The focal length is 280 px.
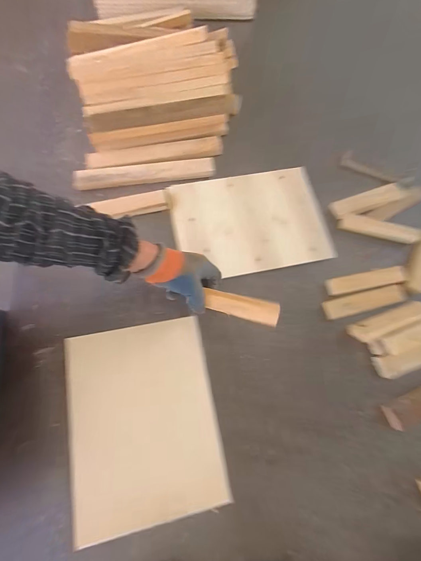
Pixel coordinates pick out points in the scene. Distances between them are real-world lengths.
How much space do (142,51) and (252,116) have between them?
29.7 centimetres

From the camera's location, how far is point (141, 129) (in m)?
0.60

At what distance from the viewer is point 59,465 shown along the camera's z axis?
0.45 m

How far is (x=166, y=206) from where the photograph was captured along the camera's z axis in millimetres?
588

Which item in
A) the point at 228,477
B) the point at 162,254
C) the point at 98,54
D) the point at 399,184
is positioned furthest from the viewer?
the point at 399,184

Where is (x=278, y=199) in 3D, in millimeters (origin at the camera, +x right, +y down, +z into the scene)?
(149, -180, 607)

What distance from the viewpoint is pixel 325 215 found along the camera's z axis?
614mm

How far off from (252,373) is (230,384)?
0.150ft

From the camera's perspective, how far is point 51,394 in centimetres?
48.7

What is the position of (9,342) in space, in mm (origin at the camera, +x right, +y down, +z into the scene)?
(-368, 114, 505)

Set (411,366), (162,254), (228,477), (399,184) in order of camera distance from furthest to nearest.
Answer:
(399,184)
(411,366)
(228,477)
(162,254)

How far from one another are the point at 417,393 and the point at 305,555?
32.5 cm

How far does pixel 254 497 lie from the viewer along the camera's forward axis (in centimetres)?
44.9

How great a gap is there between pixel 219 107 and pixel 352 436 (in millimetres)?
707

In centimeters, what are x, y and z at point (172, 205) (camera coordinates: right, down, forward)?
(-8.1, -16.0, 58.8)

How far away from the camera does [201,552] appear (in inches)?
16.57

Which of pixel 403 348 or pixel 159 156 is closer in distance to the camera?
pixel 403 348

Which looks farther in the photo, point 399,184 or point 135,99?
point 399,184

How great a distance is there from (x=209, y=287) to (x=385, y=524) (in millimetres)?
475

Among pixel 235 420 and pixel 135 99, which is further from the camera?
pixel 135 99

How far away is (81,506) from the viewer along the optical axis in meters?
0.41

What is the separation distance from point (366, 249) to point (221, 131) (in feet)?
1.39

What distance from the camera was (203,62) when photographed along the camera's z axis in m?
0.56
